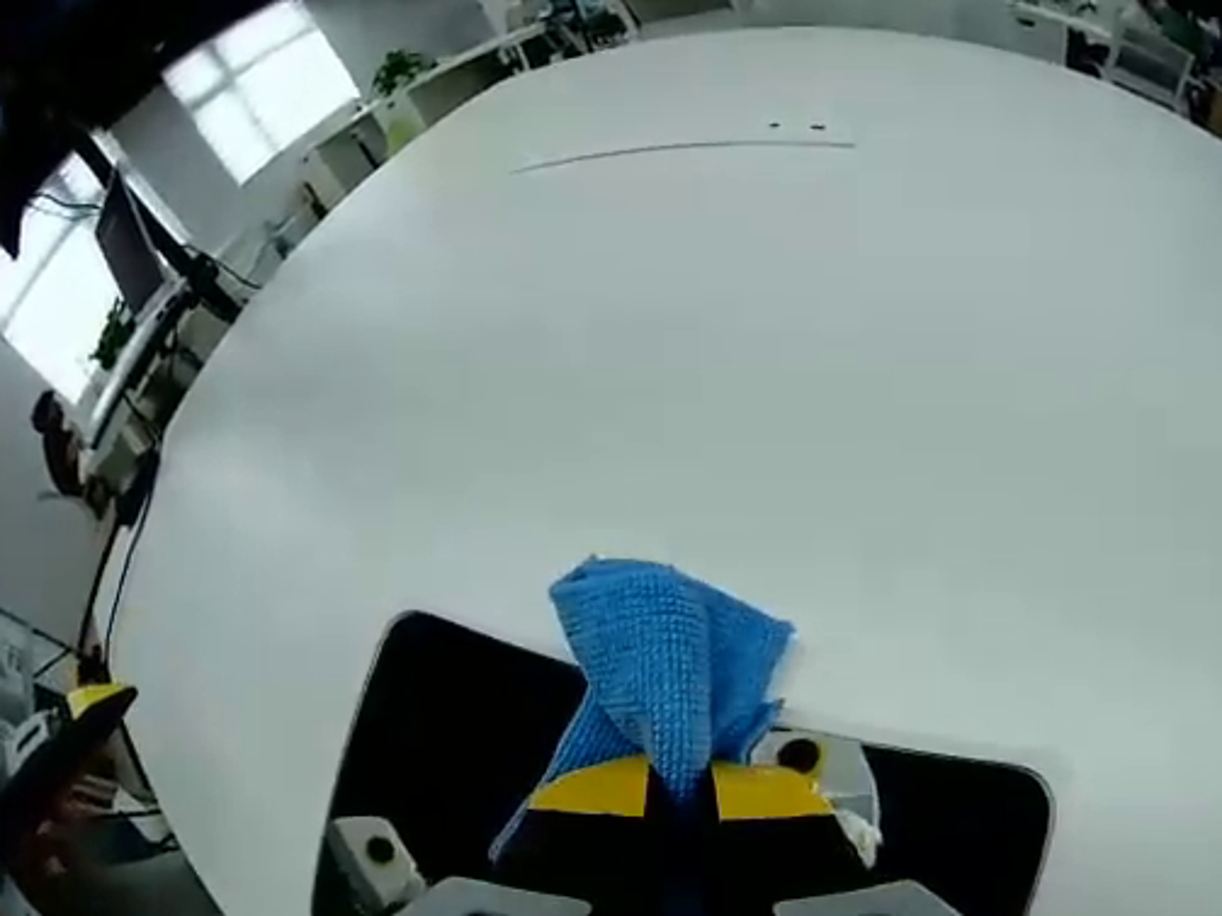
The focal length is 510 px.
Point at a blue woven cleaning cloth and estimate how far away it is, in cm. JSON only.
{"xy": [676, 657], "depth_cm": 10.4}
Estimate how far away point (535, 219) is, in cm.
29.9
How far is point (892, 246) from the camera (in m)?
0.203
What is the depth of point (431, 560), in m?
0.190
